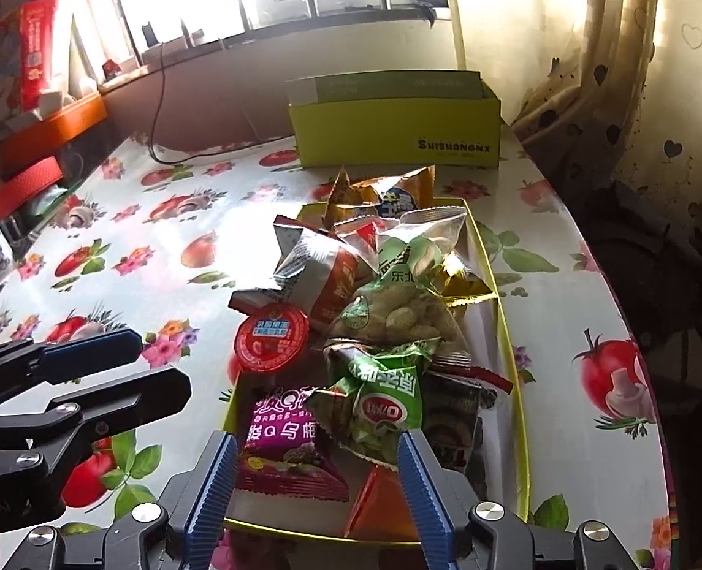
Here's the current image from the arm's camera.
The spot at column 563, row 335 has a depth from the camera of 243 mm.
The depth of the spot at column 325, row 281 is 228 mm.
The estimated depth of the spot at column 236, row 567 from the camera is 148 mm.
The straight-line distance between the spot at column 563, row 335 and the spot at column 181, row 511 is 262 mm.
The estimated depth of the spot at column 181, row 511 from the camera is 69 mm.
